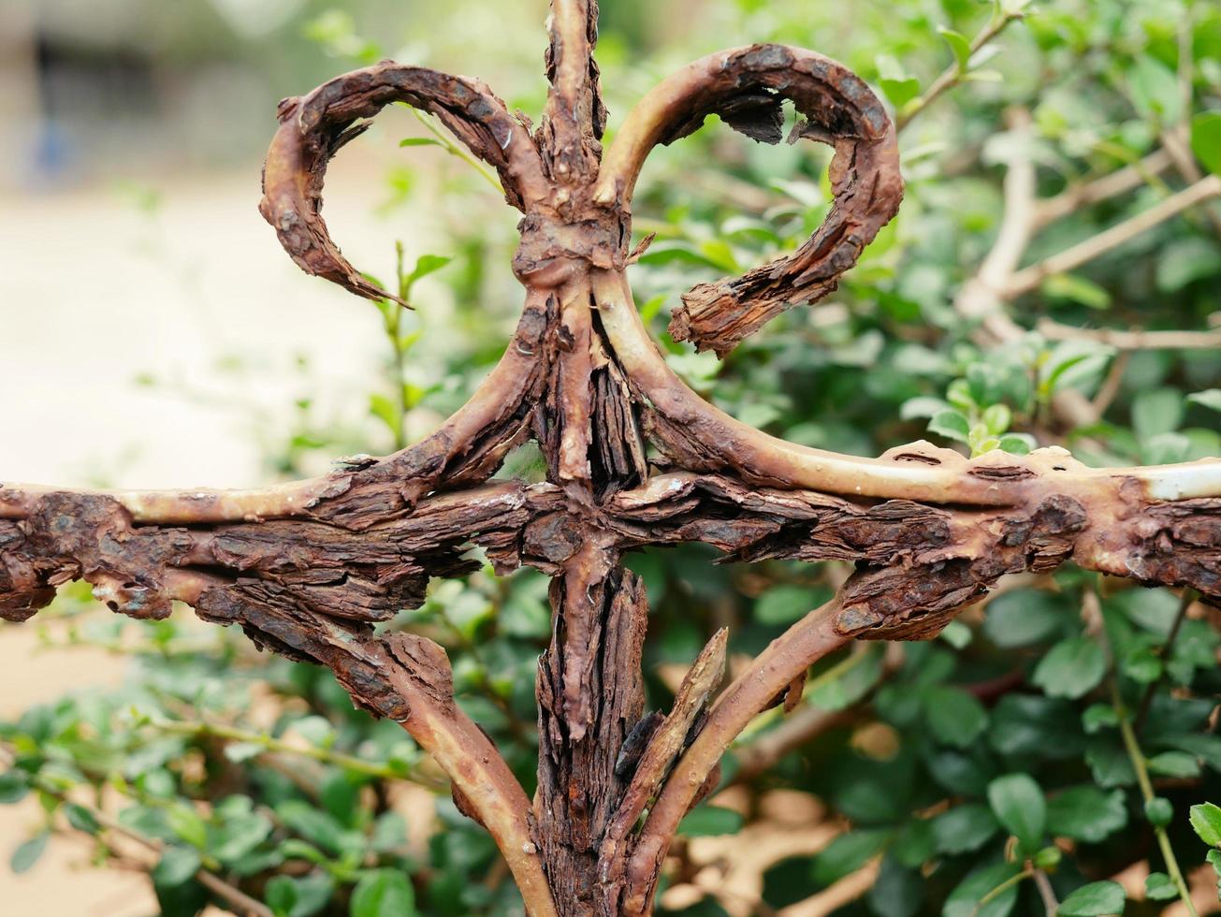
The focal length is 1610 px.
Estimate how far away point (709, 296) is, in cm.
41.8
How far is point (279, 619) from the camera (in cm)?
41.9
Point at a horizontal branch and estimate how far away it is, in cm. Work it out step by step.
Location: (1101, 188)
Edges: (1034, 217), (1171, 157)
Size in the image = √((1171 − 1034)² + (217 − 157)²) = 150 px
Physical size ≈ 6.1 cm
Depth = focal length × physical size ÷ size in the image = 1610 × 6.1 ÷ 150 = 65.5 cm
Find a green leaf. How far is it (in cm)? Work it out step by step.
Location: (1024, 617)
Edges: (983, 627), (1066, 607)
Size in the image = √((1066 − 983)² + (627 − 607)²) = 85 px
Physical size ≈ 2.8 cm
Depth = focal length × physical size ÷ size in the image = 1610 × 2.8 ÷ 85 = 53.0 cm
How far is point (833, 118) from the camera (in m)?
0.407
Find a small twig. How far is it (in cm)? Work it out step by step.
Location: (298, 751)
Edges: (152, 721), (447, 785)
Size in the image = √((447 − 152)² + (785 − 721)²) = 302 px
Physical size ≈ 9.8 cm
Depth = focal length × physical size ÷ size in the image = 1610 × 9.8 ÷ 302 = 52.2 cm
